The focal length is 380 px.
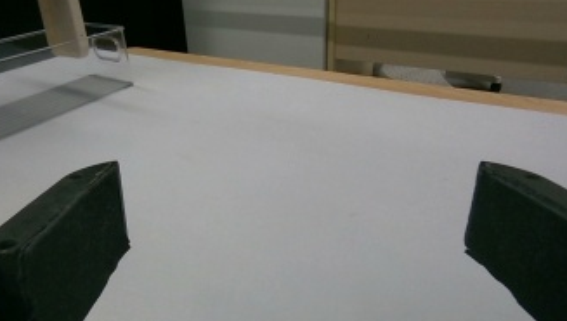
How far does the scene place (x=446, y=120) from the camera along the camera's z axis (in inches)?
14.25

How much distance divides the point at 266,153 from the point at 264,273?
0.131 m

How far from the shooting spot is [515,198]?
0.086 m

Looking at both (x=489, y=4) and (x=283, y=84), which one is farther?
(x=489, y=4)

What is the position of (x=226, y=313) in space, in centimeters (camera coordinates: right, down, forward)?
(-2.9, 7.5, 18.6)

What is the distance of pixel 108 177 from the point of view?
0.265 feet

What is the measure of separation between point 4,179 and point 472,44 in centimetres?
141.9

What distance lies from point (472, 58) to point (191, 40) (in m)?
1.264

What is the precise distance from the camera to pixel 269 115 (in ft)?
1.258

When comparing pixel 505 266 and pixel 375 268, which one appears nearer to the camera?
pixel 505 266

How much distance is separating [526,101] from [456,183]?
0.794ft

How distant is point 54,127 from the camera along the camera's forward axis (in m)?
0.380

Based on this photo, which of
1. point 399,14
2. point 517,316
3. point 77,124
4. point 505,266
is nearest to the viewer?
point 505,266

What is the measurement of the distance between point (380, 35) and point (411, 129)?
1226 millimetres

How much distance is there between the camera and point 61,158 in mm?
322

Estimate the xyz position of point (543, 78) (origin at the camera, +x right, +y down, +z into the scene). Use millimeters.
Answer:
(853, -269, 1280)

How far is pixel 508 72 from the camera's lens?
4.328 ft

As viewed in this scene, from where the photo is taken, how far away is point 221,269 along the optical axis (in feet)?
0.689

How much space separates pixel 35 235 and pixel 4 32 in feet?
4.136

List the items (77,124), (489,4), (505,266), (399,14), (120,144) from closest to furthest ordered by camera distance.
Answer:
(505,266) < (120,144) < (77,124) < (489,4) < (399,14)

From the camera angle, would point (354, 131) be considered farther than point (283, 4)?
No

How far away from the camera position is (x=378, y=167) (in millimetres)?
295

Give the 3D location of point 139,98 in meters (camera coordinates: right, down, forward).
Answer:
(-0.174, -0.076, 0.443)
